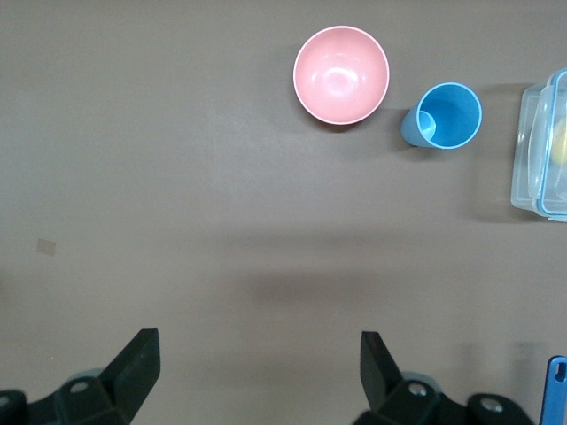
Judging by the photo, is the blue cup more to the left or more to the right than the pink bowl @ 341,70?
right
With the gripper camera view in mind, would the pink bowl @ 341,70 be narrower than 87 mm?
Nope.
